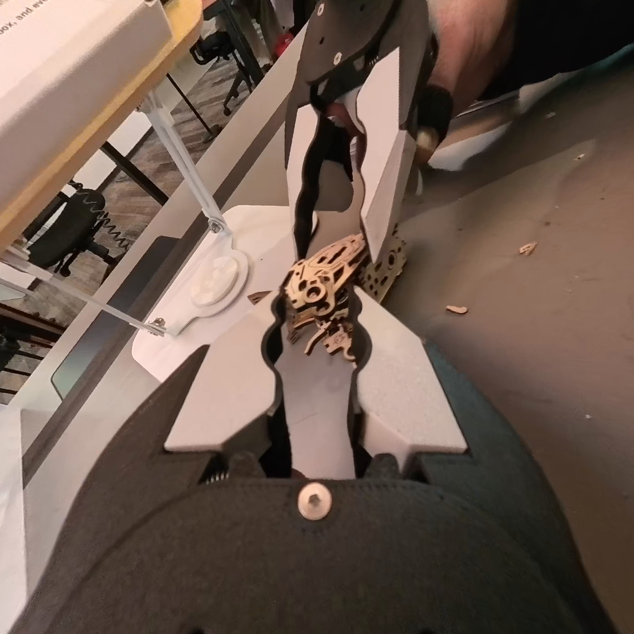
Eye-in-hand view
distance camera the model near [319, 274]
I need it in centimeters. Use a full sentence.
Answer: Looking through the camera, the model near [319, 274] is about 16.2 centimeters away.
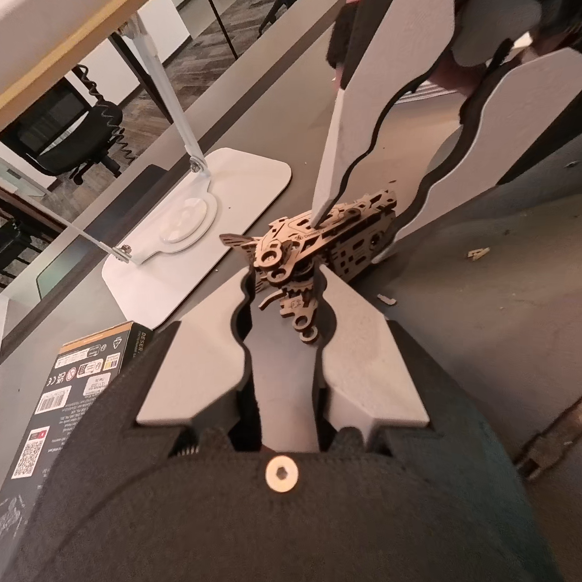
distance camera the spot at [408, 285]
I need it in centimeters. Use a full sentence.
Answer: Looking through the camera, the spot at [408, 285] is about 16.7 centimeters away.
